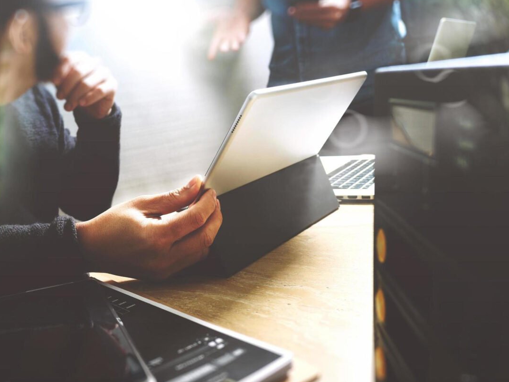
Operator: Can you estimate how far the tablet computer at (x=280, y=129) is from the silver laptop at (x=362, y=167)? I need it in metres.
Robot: 0.348 metres or so.
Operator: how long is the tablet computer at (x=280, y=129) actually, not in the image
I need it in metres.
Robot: Roughly 0.206 metres at its longest.
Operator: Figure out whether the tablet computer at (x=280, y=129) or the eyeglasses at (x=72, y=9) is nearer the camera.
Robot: The tablet computer is closest.
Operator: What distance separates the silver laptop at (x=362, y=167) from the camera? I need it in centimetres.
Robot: The silver laptop at (x=362, y=167) sits about 90.8 centimetres away.
